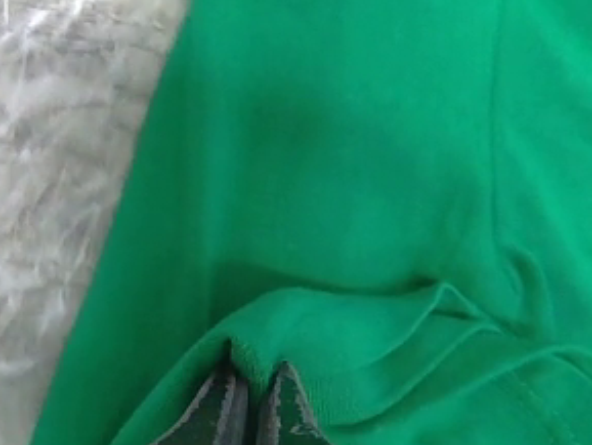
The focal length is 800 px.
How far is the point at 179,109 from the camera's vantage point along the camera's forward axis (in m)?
0.181

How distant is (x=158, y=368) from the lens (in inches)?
7.42

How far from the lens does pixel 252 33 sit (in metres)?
0.184

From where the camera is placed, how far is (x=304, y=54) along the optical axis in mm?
190

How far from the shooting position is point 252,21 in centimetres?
18.4

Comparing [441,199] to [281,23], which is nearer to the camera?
[281,23]

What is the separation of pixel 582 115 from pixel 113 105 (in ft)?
0.452

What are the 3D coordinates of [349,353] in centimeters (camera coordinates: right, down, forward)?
(1.3, 3.2, 19.3)

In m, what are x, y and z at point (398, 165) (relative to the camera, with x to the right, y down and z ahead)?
(0.026, -0.014, 0.206)

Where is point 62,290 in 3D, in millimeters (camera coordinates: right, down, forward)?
(-53, 15, 180)

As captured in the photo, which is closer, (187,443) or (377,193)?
(187,443)

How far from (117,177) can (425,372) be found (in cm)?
9.3

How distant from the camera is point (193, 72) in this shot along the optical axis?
0.181 metres

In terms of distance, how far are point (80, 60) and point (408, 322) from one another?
0.335 ft

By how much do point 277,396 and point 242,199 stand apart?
0.079 m

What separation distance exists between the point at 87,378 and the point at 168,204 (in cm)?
4.5

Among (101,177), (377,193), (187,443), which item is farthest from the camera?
(377,193)

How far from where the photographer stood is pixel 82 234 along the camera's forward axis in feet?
0.591

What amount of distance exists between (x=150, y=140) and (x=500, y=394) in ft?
0.435

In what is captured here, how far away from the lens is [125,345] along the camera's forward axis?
0.185 metres

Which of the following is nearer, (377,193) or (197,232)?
(197,232)

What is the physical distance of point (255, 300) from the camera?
0.633 ft

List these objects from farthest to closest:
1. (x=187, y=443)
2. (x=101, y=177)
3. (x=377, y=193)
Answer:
(x=377, y=193), (x=101, y=177), (x=187, y=443)
